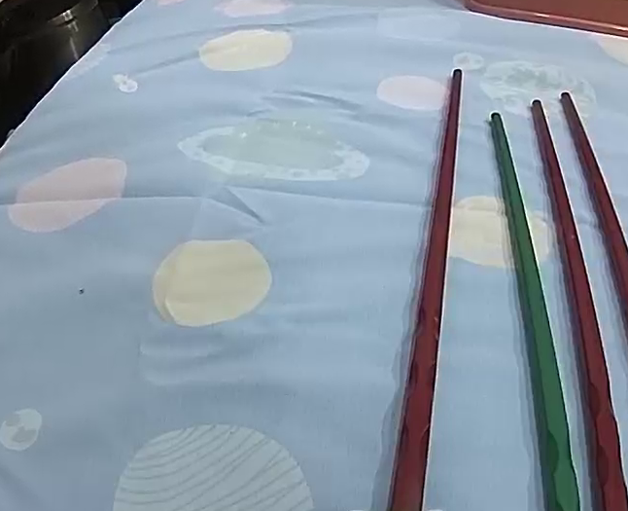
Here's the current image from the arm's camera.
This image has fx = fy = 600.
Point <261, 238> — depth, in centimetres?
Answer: About 18.7 cm from the camera.
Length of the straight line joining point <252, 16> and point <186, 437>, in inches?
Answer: 10.0 in or so.
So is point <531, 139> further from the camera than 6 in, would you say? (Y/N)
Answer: Y
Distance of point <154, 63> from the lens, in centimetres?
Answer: I'd say 28.6 cm.
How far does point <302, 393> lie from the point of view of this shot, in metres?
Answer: Close to 0.146 m.
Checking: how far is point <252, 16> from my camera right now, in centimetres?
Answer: The camera is 31.8 cm from point <252, 16>.
